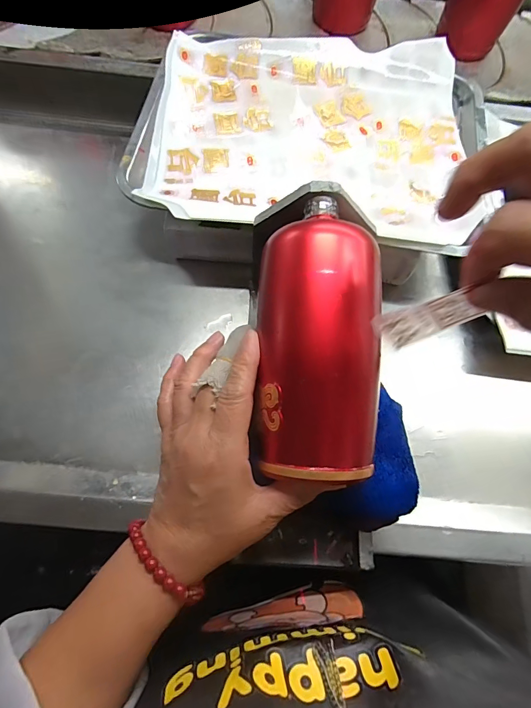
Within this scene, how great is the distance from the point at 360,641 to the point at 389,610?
0.088 metres

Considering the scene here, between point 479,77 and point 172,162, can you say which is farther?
point 479,77

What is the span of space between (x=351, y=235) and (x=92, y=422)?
260 millimetres

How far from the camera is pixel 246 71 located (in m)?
0.425

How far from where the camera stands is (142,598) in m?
0.224

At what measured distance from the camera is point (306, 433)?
22.6 centimetres

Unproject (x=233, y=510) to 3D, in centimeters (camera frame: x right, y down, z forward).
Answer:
(-1.9, 9.3, 22.4)

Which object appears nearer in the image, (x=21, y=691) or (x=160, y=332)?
(x=21, y=691)

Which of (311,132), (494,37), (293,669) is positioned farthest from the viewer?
(494,37)

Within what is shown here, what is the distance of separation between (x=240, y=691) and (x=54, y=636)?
0.425ft

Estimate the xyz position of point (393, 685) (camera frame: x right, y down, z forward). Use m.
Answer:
(0.061, 0.158, 0.182)

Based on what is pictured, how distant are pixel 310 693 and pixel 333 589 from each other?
0.463ft

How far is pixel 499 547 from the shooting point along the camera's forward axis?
30.5 centimetres

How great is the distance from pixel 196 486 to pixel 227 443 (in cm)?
3.1

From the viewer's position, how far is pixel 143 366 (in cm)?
35.0

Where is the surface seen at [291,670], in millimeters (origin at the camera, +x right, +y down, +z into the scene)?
(13, 162, 195)

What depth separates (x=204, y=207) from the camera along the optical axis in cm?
33.1

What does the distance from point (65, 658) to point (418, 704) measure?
0.636ft

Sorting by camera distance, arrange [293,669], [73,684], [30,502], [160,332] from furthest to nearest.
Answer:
[160,332] > [30,502] > [73,684] > [293,669]

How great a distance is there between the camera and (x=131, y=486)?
0.308m

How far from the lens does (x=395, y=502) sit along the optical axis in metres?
0.272

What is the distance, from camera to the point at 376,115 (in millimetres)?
413
